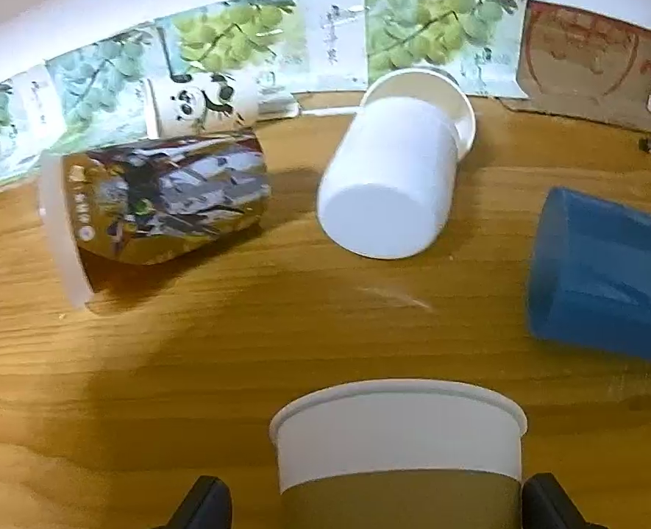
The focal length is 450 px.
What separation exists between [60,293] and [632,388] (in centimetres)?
30.9

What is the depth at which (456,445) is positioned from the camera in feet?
0.289

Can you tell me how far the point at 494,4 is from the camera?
37.1 cm

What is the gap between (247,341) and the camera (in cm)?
19.9

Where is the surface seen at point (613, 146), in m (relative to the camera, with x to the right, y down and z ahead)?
(0.236, -0.113, 0.323)

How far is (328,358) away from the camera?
186mm

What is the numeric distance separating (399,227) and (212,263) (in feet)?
0.337

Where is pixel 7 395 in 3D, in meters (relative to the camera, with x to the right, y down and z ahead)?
(-0.172, 0.057, 0.192)

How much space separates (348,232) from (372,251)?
0.015m

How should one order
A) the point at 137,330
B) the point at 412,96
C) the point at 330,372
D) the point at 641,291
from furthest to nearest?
the point at 412,96 > the point at 137,330 > the point at 330,372 > the point at 641,291

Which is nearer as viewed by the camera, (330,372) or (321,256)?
(330,372)

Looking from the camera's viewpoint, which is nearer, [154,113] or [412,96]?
[412,96]

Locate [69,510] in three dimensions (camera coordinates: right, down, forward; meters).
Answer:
(-0.108, 0.091, 0.144)

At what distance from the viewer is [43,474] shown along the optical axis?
157 mm

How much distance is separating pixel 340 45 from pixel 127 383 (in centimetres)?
37.5

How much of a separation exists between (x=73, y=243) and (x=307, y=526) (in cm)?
16.1

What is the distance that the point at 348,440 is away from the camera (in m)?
0.092

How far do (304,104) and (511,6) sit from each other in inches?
8.84

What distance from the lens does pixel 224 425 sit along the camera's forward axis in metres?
0.167

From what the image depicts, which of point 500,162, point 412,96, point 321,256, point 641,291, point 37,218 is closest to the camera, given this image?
point 641,291

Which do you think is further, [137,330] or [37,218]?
[37,218]

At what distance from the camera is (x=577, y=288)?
0.470 ft

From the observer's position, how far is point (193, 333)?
206 mm
